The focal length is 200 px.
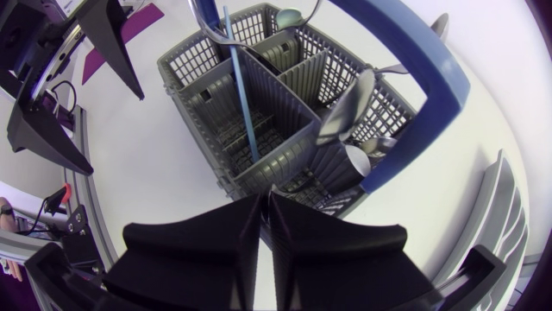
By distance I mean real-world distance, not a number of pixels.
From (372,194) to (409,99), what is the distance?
18.1 centimetres

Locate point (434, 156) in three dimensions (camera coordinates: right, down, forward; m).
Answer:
(0.257, 0.017, 0.222)

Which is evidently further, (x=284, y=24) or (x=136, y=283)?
(x=284, y=24)

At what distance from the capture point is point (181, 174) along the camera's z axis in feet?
0.825

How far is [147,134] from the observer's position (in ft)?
0.926

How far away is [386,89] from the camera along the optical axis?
0.473ft

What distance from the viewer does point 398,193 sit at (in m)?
0.213

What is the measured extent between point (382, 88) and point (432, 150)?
18.4 cm

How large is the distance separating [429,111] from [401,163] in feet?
0.113

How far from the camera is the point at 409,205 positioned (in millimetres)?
205

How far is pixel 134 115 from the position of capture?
11.90 inches

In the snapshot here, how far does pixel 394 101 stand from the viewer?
14.3 centimetres

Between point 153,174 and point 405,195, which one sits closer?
point 405,195

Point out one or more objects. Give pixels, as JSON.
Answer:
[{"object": "thin blue stick", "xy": [245, 104]}]

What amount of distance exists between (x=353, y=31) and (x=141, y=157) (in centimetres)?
46.2

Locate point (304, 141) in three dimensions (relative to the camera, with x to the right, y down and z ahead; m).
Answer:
(0.029, -0.003, 0.151)

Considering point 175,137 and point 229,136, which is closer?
point 229,136

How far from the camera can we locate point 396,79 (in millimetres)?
278
